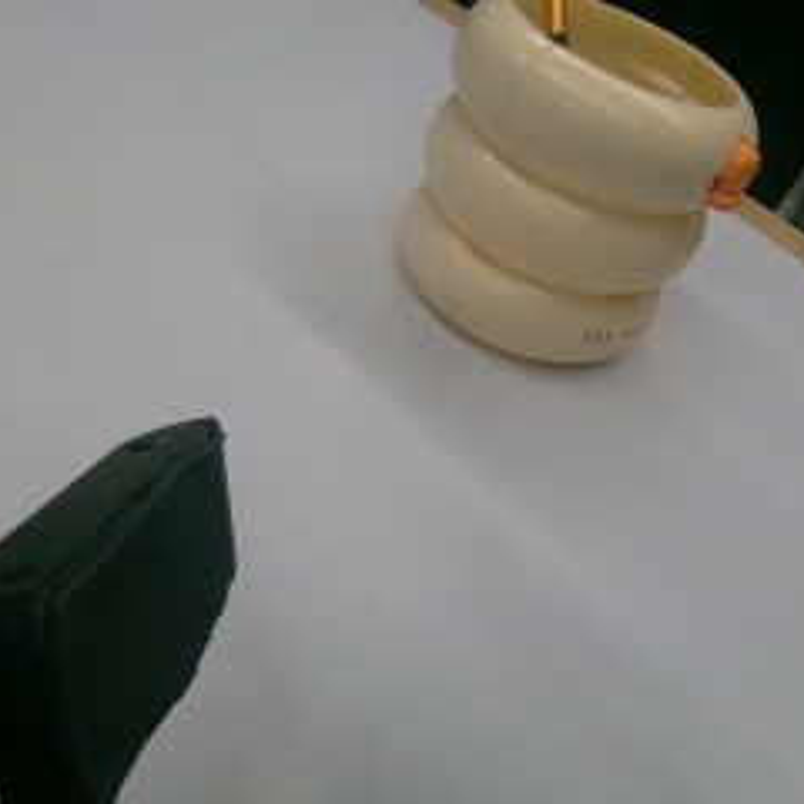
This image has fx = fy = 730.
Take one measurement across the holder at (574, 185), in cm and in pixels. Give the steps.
True span ≈ 9.4 cm
Edges: (428, 141), (704, 221)
Span in pixels = √((704 - 428)² + (221 - 141)²) = 287 px
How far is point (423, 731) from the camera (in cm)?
16.1
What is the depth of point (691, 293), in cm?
34.5
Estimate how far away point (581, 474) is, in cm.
23.5
